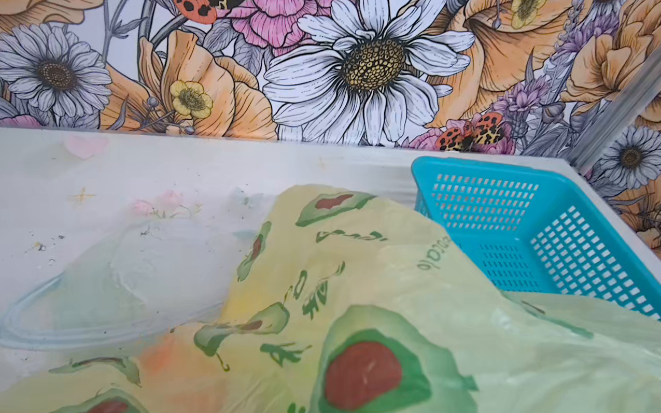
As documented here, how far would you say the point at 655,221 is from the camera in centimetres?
69.0

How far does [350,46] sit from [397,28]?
0.246ft

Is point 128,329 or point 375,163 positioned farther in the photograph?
point 375,163

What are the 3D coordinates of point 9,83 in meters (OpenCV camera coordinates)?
(-0.426, -0.151, 0.478)

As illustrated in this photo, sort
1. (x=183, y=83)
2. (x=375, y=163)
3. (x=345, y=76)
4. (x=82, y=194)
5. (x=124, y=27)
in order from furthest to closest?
(x=375, y=163) → (x=345, y=76) → (x=183, y=83) → (x=124, y=27) → (x=82, y=194)

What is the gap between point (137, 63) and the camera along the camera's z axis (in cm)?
49.7

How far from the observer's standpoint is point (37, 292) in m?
0.34

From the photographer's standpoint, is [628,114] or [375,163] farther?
[628,114]

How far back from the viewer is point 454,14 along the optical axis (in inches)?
21.53

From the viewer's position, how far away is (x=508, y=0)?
0.55m

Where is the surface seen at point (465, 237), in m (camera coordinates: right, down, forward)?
(0.205, 0.045, 0.529)

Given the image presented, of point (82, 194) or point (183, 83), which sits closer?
point (82, 194)

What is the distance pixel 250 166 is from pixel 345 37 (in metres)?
0.23

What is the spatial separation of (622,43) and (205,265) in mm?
799

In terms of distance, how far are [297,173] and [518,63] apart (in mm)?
435

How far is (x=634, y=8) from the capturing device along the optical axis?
608 mm

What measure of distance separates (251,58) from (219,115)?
10.2 centimetres

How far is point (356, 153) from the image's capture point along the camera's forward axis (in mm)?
620

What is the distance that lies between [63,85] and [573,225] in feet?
2.38

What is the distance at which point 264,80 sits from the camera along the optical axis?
1.809 ft

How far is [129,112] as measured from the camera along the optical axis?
539 millimetres

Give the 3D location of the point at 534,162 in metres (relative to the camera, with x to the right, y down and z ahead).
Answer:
(0.433, -0.085, 0.746)

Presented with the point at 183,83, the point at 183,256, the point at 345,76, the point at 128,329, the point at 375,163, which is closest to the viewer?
the point at 128,329
